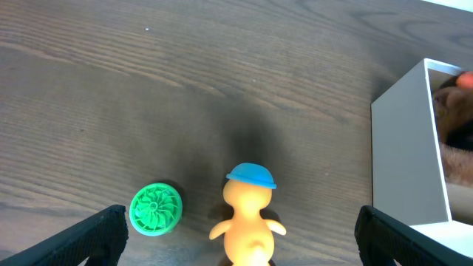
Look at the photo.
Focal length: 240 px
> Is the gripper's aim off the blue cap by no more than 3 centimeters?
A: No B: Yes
A
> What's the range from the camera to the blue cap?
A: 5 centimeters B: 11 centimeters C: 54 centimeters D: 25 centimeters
D
